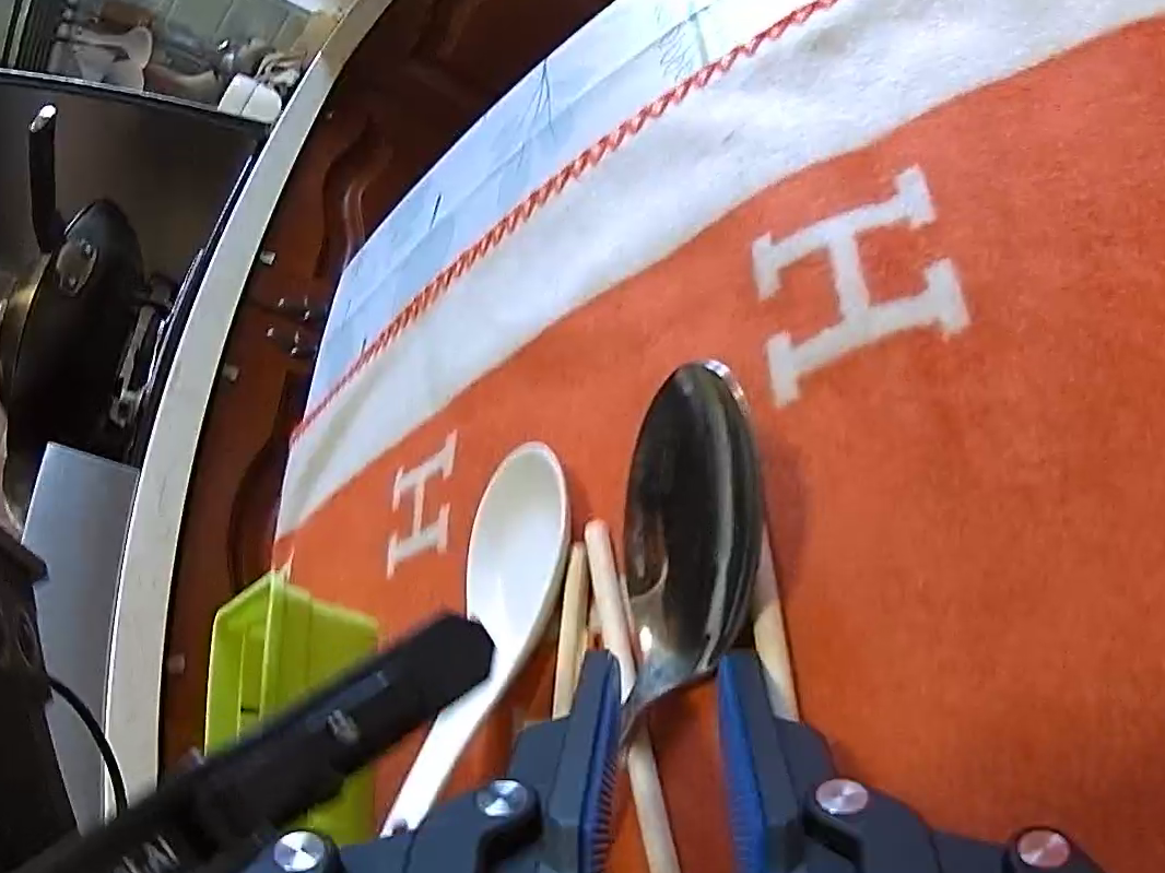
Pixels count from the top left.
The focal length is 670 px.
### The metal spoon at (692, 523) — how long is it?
0.062 m.

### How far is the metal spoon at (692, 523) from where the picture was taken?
0.128 m.

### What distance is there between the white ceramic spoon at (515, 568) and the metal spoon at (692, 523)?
0.063 m.

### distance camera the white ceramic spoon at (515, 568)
0.171 m.

